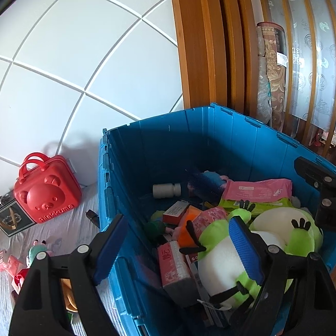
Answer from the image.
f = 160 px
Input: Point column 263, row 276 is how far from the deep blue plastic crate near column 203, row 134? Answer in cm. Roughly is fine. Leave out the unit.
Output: 58
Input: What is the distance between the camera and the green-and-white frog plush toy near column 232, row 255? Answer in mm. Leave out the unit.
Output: 137
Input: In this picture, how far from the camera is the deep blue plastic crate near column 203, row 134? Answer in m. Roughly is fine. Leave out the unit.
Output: 0.59
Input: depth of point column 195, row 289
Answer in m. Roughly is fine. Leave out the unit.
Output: 0.20
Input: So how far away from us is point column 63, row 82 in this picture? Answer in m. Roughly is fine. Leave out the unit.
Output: 0.48
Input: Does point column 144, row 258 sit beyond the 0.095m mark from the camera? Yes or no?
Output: Yes
